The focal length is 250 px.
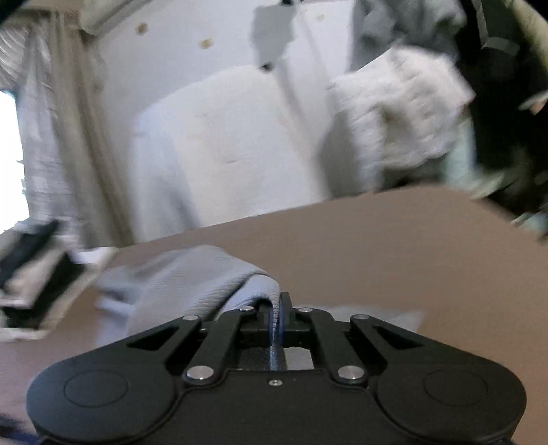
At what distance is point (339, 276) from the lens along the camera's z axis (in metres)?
0.360

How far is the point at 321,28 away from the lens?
865 mm

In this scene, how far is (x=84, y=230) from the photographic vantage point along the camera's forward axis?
1.100 meters

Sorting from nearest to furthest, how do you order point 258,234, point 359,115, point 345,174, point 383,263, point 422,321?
point 422,321 < point 383,263 < point 258,234 < point 359,115 < point 345,174

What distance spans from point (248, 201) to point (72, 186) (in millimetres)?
1006

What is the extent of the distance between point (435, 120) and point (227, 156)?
2.584 feet

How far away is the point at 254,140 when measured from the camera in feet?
2.849

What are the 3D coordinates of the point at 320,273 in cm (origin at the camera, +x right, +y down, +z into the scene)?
(6.9, 5.0, 38.2)

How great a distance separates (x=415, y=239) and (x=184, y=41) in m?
1.456

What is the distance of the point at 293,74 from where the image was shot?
0.978m

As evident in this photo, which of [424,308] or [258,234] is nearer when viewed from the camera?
[424,308]

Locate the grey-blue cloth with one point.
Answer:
(192, 277)

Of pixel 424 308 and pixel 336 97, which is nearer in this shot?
pixel 424 308

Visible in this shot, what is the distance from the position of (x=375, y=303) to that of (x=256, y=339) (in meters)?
0.234

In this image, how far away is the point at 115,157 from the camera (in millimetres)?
1279

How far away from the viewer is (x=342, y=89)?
0.812 m

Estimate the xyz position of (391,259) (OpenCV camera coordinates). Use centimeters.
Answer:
(17.5, 2.8, 35.4)

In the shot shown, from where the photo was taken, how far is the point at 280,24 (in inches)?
35.90
